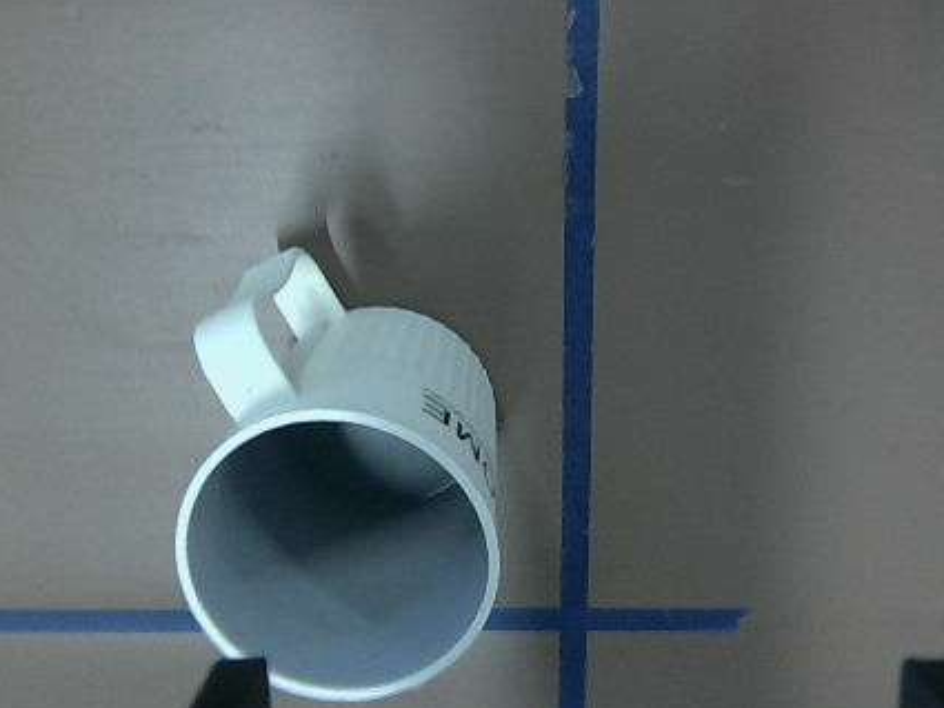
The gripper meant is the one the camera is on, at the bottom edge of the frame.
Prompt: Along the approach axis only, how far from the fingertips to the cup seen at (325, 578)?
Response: 5.7 inches

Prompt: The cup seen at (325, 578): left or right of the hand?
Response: Left

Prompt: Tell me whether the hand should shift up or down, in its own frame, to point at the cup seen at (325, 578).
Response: Down

